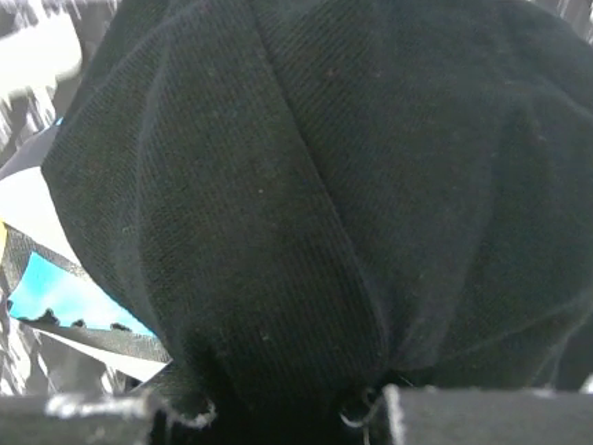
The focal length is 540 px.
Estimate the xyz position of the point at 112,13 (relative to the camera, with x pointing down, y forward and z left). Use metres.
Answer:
(-0.225, 0.574, 0.198)

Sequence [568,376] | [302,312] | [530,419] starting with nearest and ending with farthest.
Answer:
[530,419]
[302,312]
[568,376]

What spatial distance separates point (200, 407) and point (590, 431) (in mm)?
51

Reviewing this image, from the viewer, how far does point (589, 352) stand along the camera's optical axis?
371mm

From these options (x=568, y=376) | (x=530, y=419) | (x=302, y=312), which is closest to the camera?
(x=530, y=419)

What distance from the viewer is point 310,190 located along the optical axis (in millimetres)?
98

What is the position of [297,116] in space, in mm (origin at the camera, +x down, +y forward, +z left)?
(-20, 102, 0)

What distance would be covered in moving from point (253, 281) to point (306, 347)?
15 millimetres

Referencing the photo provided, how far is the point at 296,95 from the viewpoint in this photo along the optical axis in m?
0.103

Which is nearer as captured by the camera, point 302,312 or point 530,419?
point 530,419

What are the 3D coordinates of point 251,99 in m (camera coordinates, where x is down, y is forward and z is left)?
(-0.023, 0.103, 0.009)

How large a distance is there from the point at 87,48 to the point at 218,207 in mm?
540

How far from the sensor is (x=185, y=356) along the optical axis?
3.53 inches

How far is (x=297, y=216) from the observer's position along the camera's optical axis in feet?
0.318

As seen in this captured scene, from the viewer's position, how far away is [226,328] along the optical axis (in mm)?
88

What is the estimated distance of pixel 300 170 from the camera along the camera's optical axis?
9.9cm

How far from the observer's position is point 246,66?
0.105m

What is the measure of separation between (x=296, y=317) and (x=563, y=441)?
58 mm

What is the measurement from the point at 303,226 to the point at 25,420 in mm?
67

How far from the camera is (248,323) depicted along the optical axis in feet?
0.288
